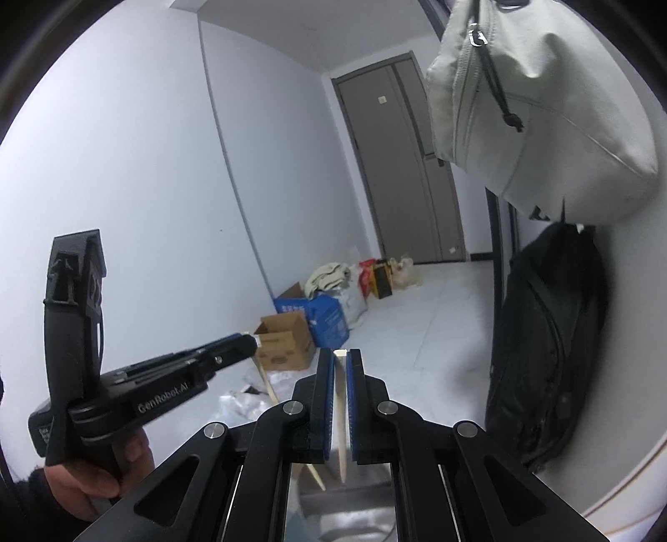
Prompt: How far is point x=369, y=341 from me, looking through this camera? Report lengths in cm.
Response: 147.0 cm

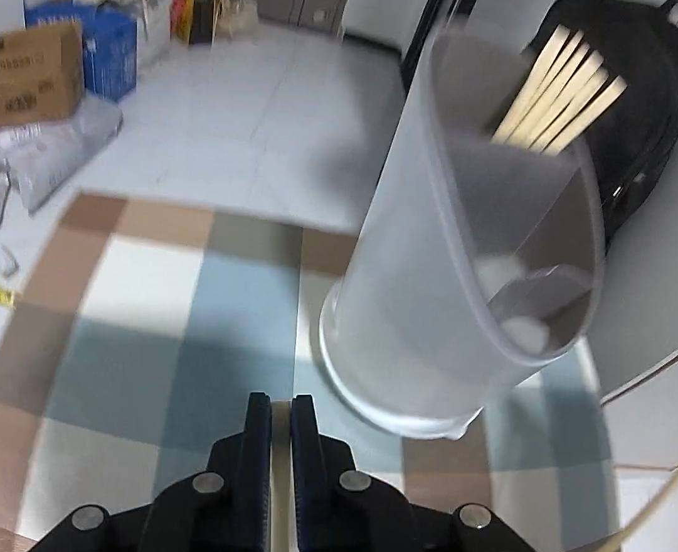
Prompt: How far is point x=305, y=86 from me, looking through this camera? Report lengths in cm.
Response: 141.0 cm

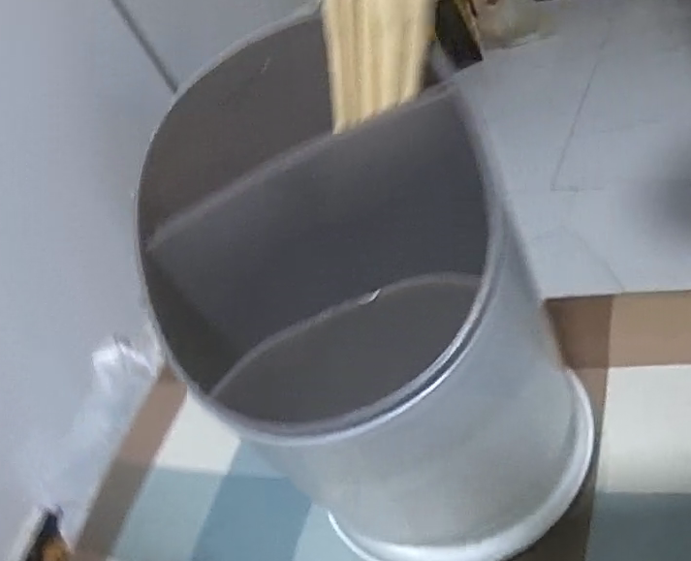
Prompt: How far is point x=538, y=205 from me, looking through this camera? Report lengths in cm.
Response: 107.5 cm

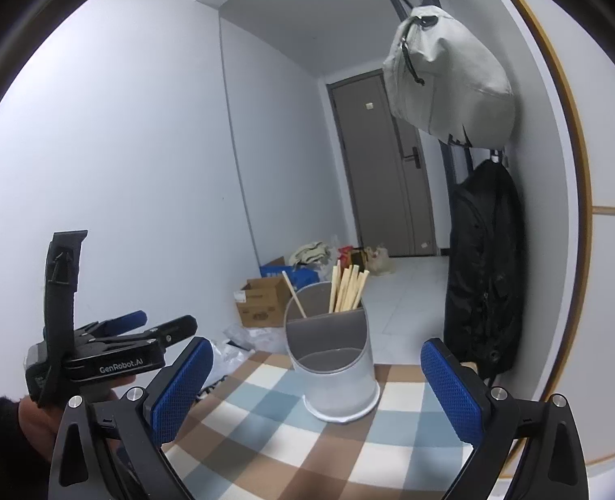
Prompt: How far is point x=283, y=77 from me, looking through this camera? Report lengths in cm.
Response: 188.8 cm

